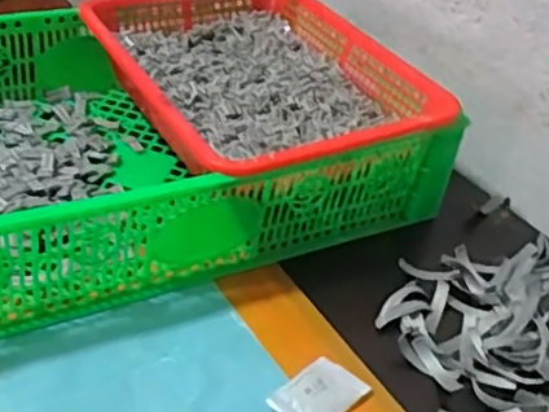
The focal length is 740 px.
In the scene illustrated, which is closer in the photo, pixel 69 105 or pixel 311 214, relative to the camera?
pixel 311 214

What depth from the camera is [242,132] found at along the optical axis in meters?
0.66

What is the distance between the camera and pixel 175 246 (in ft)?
1.75

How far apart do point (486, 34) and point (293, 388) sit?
1.290 ft

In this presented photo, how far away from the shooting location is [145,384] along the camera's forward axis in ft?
1.55

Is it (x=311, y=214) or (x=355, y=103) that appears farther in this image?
(x=355, y=103)

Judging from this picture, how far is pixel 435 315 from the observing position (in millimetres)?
571

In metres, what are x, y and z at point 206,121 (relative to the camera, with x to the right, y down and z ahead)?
(-0.061, -0.076, 0.662)

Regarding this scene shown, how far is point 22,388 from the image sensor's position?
45.3 cm

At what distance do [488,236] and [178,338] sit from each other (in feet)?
1.03

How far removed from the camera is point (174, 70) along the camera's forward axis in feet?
2.31

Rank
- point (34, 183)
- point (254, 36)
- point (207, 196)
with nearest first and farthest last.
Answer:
point (207, 196) < point (34, 183) < point (254, 36)

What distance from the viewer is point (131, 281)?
532 millimetres

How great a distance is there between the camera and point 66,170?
599mm

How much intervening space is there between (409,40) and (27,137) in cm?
38.8

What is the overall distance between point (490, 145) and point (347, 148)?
223 millimetres

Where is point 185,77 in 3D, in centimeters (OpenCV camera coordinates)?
(-8.4, -12.2, 70.2)

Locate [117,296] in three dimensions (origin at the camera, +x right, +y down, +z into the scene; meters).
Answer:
(-0.114, 0.065, 0.529)

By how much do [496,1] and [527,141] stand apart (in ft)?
0.42

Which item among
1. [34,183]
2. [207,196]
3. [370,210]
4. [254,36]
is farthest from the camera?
[254,36]

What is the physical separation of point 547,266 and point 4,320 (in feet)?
1.42

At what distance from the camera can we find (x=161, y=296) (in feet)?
1.78

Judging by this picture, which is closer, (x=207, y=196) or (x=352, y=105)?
(x=207, y=196)
